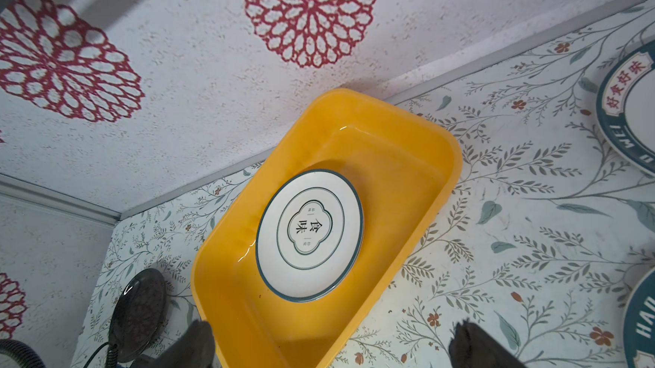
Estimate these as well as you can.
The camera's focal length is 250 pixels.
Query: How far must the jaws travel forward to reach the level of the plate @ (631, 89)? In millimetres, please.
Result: about 227 mm
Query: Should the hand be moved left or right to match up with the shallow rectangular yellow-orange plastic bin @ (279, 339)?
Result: left
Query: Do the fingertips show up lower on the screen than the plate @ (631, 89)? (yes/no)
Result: yes
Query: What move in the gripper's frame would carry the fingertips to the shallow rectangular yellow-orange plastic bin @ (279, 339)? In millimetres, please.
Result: left: 77 mm, down: 230 mm and forward: 160 mm
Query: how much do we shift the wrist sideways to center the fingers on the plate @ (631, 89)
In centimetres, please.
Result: right: 32.2 cm
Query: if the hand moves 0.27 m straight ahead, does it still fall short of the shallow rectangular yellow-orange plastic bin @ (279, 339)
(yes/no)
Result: no
